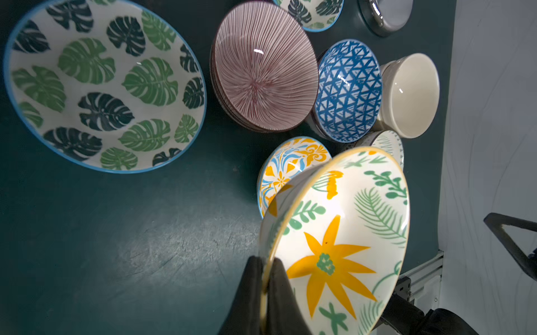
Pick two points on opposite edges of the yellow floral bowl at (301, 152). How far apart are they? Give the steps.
Actual span: about 9.4 cm
Edge pixels: (257, 193), (318, 141)
Span in the image = sqrt((318 - 257)^2 + (193 - 141)^2) = 80 px
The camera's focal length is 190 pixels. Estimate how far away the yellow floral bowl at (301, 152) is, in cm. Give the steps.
Distance from the camera = focal length * actual span / span in the image = 190 * 9.4 / 80 = 22.3 cm
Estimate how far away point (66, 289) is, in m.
0.173
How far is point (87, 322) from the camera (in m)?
0.182
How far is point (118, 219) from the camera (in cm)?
18.9
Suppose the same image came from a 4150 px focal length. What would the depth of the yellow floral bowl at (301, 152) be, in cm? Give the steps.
Distance from the camera = focal length * actual span / span in the image = 4150 * 9.4 / 80 = 487.6 cm
